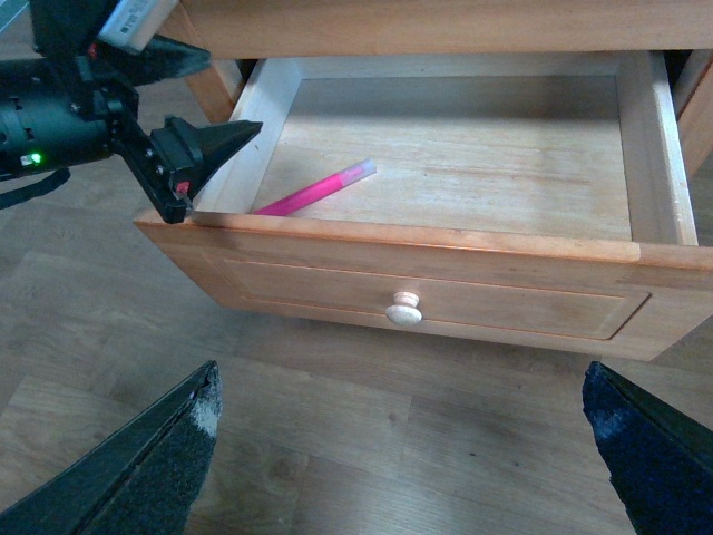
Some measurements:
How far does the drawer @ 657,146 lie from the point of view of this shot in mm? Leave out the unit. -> 307
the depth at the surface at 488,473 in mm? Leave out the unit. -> 549
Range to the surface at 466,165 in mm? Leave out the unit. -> 406
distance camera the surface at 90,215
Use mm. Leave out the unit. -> 897
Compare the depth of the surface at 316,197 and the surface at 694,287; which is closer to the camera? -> surface at 694,287
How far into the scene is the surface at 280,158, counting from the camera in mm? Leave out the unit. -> 450
